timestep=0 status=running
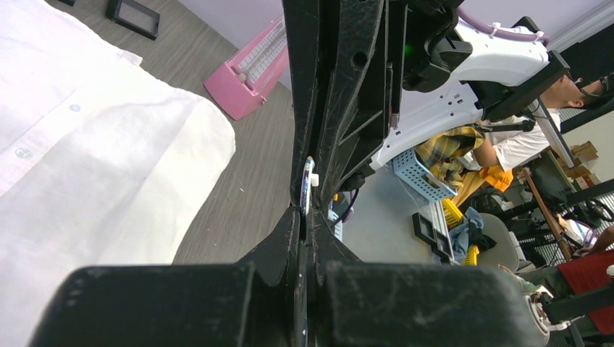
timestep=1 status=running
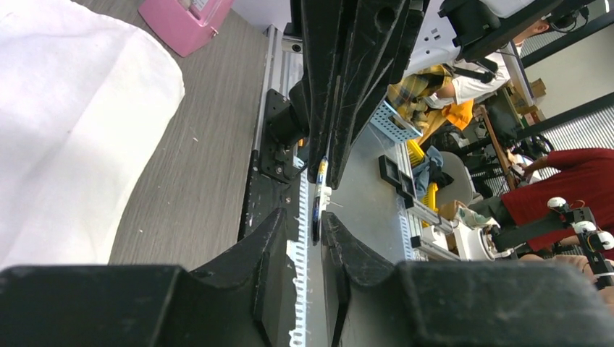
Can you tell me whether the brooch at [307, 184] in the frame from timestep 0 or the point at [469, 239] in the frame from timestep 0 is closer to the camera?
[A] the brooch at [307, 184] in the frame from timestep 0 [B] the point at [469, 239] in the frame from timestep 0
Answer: A
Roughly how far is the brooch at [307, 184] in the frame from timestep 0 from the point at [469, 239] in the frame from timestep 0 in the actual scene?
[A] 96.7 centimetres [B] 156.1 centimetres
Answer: B
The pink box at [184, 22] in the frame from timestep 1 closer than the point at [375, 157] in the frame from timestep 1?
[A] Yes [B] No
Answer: A
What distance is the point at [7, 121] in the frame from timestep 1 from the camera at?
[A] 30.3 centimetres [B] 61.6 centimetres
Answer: A
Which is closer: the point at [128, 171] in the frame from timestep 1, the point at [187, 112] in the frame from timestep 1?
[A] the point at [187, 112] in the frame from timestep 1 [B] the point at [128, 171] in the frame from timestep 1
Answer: B
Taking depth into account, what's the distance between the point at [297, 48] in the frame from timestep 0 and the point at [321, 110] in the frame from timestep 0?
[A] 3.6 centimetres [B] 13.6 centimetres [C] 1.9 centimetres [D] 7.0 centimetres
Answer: A
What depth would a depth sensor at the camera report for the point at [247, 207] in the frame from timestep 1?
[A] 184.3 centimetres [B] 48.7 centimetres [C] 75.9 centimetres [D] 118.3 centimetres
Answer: B
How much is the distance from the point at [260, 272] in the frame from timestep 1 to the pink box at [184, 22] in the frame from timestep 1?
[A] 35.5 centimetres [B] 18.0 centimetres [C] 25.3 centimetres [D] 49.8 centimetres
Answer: D
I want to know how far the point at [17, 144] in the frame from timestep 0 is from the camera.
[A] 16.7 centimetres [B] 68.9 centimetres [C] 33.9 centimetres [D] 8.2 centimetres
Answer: C
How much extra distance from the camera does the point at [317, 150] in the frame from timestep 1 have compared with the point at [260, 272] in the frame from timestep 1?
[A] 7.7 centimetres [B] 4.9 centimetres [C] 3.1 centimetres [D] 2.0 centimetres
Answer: A
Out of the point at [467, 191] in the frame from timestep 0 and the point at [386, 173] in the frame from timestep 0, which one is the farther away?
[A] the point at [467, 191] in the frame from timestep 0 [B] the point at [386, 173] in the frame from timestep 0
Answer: A
